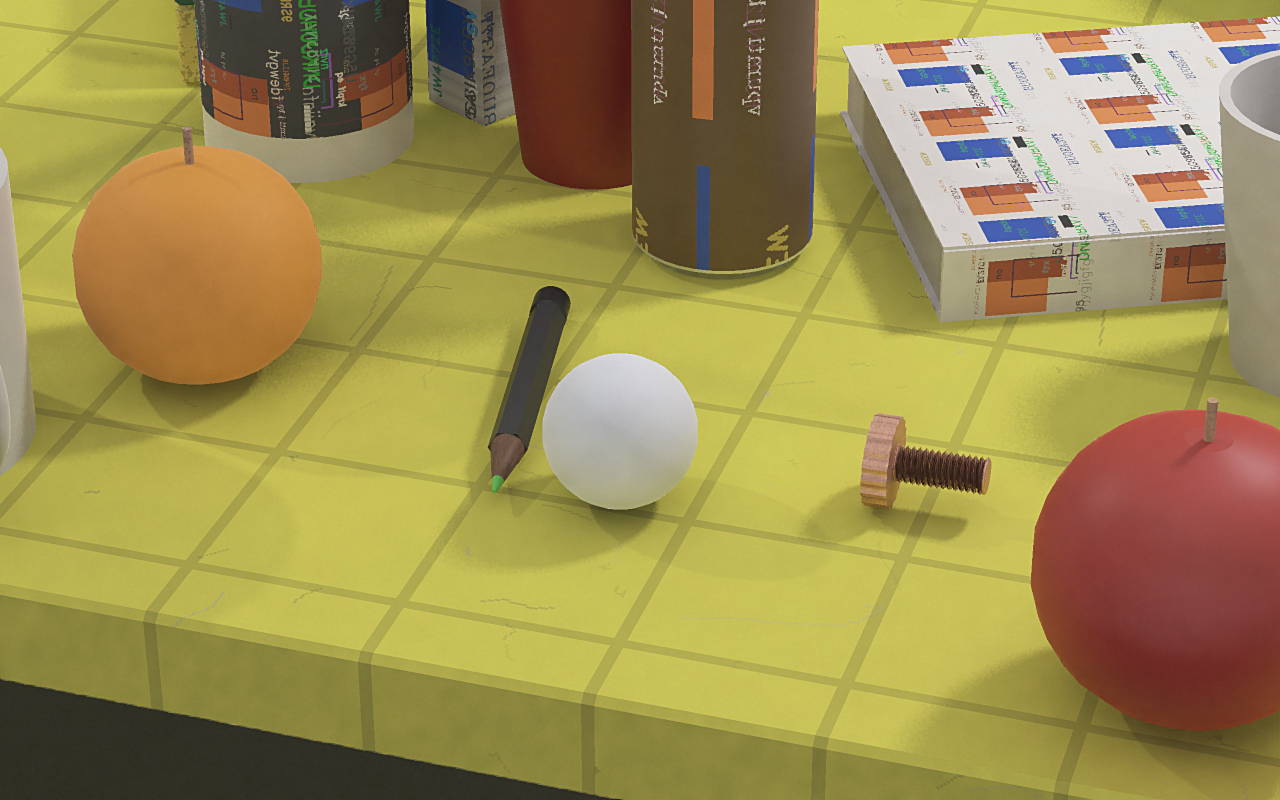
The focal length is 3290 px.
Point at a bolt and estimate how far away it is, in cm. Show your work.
Position in the image: (912, 465)
Opposite edges: (863, 458), (989, 477)
Span in pixels = √((989 − 863)² + (477 − 458)²) = 127 px
Physical span ≈ 3.2 cm
Distance = focal length × physical span / span in pixels = 3290 × 3.2 / 127 = 82.9 cm
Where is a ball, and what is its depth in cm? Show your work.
Position in the image: (620, 431)
Opposite edges: (565, 376), (674, 486)
Span in pixels = √((674 − 565)² + (486 − 376)²) = 155 px
Physical span ≈ 3.9 cm
Distance = focal length × physical span / span in pixels = 3290 × 3.9 / 155 = 82.8 cm
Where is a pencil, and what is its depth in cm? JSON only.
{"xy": [527, 382], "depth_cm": 88.2}
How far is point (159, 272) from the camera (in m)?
0.863
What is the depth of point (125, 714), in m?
1.822
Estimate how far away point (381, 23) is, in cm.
99.3
